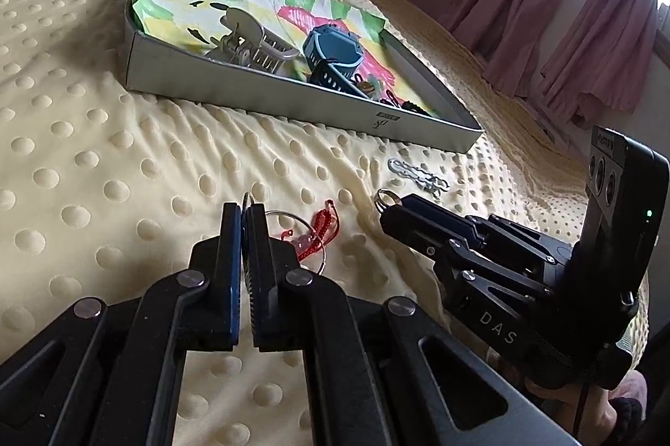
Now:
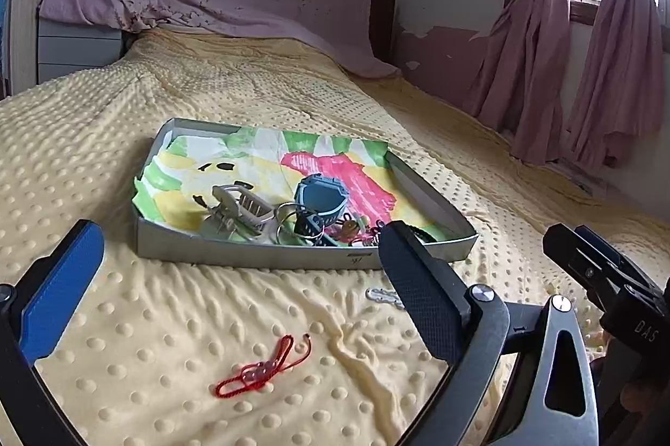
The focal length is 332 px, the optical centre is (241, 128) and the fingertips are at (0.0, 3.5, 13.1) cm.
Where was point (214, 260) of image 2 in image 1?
[226, 99]
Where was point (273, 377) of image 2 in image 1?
[308, 257]
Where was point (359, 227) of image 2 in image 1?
[375, 90]
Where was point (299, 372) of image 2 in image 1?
[330, 251]
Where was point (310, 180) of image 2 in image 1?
[325, 29]
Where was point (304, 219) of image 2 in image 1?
[324, 66]
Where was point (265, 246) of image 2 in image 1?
[292, 83]
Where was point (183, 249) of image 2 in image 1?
[188, 81]
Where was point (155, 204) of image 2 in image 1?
[147, 29]
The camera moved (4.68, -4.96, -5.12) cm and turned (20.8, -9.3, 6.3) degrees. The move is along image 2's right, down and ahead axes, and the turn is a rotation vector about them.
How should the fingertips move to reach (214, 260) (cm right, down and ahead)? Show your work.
In image 1: (226, 99)
Lens distortion: small
Without the rotation = (226, 99) rotated by (-20.8, 9.3, -6.3) degrees = (285, 221)
Parallax in x = 285 - 214 = 71 px
Pixels from centre = 285 - 241 = 44 px
Depth = (focal length · move right - pixels from centre · move ahead) / parallax = (332 · 4.68 - 44 · (-5.12)) / 71 = (1553.76 - (-225.28)) / 71 = 1779.04 / 71 = 25.1 cm
Right of the camera ≈ -2.2 cm
Down from the camera ≈ 10.6 cm
Offset = (right, down, depth) - fingertips = (-2.2, 10.6, 25.1) - (0.0, 3.5, 13.1) = (-2.2, 7.1, 12.0) cm
Between the fingers? no
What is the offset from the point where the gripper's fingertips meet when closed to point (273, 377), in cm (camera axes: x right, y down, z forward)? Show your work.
In image 1: (308, 257)
Lens distortion: large, but it mostly cancels out here
Without the rotation = (308, 257) rotated by (-20.8, 9.3, -6.3) degrees = (420, 426)
Parallax in x = 420 - 273 = 147 px
Pixels from centre = 420 - 241 = 179 px
Depth = (focal length · move right - pixels from centre · move ahead) / parallax = (332 · 4.68 - 179 · (-5.12)) / 147 = (1553.76 - (-916.48)) / 147 = 2470.24 / 147 = 16.8 cm
Right of the camera ≈ 2.0 cm
Down from the camera ≈ 15.9 cm
Offset = (right, down, depth) - fingertips = (2.0, 15.9, 16.8) - (0.0, 3.5, 13.1) = (2.0, 12.4, 3.7) cm
Between the fingers? no
